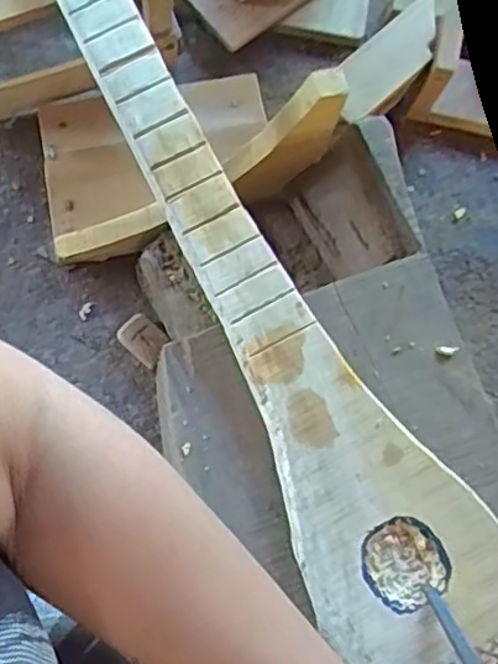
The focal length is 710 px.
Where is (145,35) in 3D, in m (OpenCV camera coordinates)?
(-0.068, -0.189, 0.456)

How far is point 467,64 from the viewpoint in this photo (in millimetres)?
690

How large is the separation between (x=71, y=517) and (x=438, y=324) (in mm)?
309

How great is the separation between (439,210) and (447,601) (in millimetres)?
384

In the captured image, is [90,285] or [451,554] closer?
[451,554]

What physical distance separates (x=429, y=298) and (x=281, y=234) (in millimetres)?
147

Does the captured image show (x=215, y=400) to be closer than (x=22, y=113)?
Yes

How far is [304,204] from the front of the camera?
1.830 feet

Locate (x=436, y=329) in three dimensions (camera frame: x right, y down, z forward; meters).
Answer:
(0.116, -0.001, 0.468)

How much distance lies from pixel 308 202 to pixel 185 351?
18.0cm

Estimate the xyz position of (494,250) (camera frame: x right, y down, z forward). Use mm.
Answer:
(219, -73, 685)

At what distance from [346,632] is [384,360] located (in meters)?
0.163

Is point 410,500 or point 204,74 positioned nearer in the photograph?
point 410,500

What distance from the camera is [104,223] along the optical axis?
23.41 inches

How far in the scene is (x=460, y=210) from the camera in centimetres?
68.5

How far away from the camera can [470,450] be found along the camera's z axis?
17.72 inches

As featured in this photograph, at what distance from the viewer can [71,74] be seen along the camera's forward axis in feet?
2.052

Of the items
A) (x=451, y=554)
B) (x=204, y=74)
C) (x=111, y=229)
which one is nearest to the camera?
(x=451, y=554)

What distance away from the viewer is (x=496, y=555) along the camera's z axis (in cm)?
41.5

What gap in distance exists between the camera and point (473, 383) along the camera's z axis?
463mm

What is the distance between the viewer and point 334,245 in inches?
21.56

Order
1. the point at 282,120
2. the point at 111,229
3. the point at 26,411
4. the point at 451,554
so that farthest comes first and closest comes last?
the point at 111,229 → the point at 282,120 → the point at 451,554 → the point at 26,411

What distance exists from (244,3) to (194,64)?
2.84 inches
